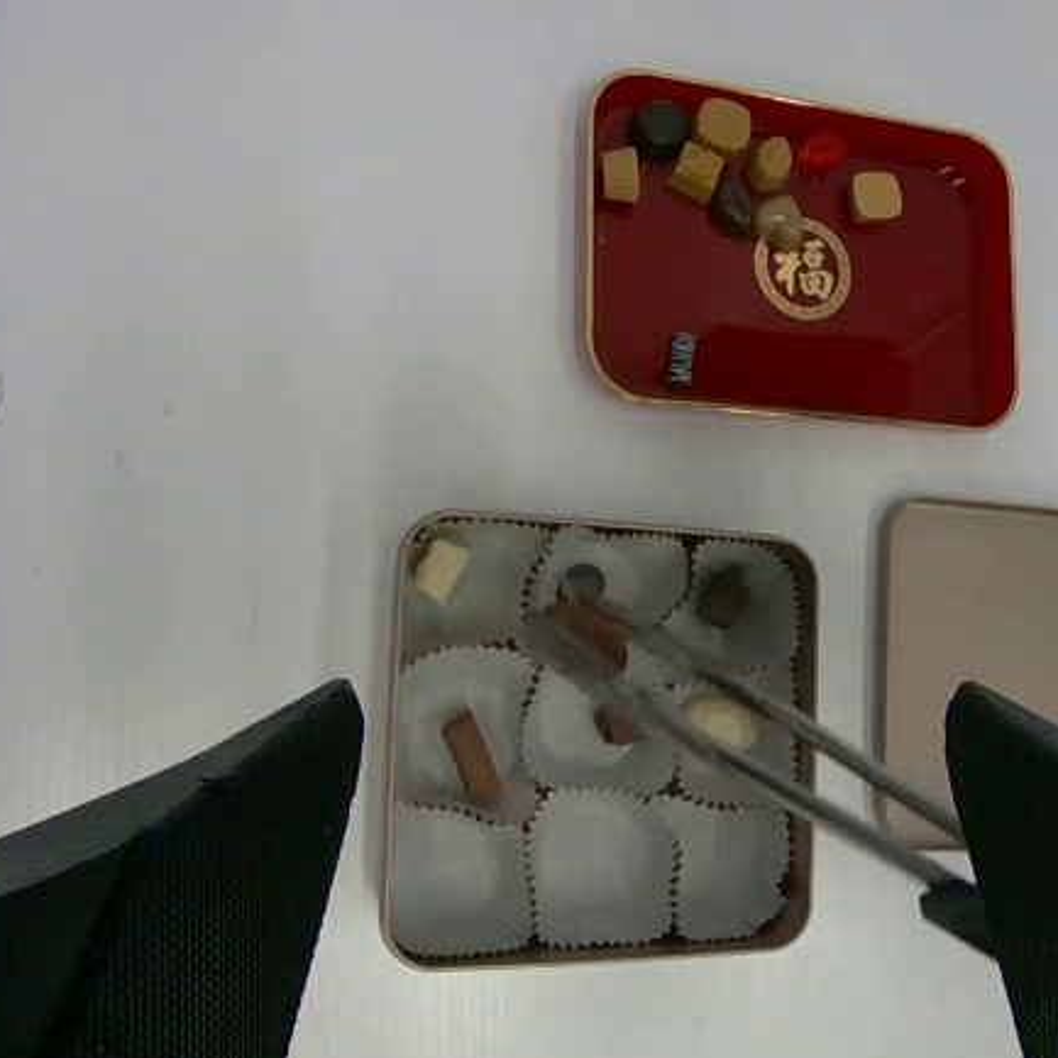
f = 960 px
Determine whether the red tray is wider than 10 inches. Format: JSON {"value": false}
